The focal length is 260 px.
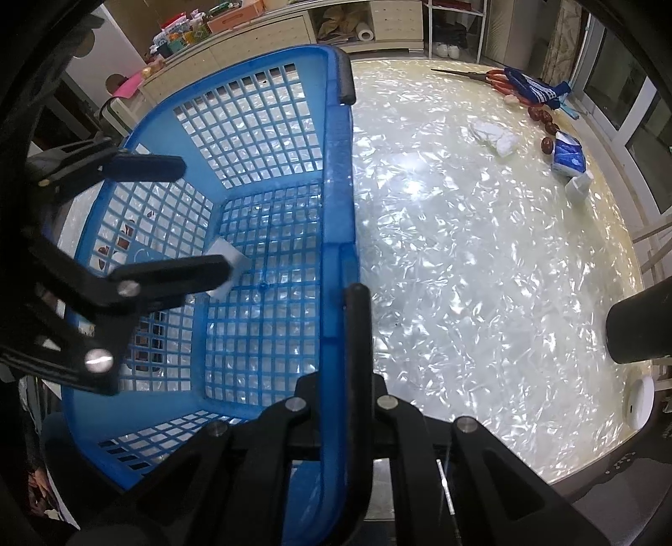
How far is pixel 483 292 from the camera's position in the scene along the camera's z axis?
18.8 cm

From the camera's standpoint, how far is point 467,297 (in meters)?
0.190

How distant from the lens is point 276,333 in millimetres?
206

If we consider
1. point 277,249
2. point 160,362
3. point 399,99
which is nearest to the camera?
point 160,362

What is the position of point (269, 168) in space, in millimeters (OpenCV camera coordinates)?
(-68, -116, 228)

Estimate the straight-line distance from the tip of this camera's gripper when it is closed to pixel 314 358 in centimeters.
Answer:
7.0

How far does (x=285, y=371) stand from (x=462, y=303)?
5.95 inches

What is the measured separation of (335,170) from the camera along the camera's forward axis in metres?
0.080

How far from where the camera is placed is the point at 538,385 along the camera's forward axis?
0.156 meters

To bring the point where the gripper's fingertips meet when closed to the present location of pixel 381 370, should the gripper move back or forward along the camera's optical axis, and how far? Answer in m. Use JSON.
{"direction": "forward", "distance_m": 0.057}

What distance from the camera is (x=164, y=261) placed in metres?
0.081

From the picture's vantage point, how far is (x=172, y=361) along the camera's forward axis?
0.593ft

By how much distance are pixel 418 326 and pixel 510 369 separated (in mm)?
88

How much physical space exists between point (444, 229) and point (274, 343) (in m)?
0.176

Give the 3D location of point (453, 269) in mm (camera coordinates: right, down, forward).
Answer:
(95, -14, 198)

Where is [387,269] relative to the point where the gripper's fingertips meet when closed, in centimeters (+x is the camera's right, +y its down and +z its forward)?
(3.9, -5.1, 7.9)

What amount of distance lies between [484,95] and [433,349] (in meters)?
0.366

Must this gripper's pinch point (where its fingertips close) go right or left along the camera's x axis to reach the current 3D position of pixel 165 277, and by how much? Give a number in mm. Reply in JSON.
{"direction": "left", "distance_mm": 65}

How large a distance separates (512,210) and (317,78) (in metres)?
0.209

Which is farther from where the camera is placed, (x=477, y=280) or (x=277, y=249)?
(x=277, y=249)

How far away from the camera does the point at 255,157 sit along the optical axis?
0.213 metres

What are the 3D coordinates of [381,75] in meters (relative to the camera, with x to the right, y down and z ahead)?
(0.065, -0.326, 0.293)

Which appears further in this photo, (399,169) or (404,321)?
(399,169)

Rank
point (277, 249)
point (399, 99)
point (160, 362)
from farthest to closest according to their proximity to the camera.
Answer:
point (399, 99)
point (277, 249)
point (160, 362)

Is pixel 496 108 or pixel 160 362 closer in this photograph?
pixel 160 362

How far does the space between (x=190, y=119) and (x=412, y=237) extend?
218 mm

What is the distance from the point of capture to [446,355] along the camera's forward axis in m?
0.180
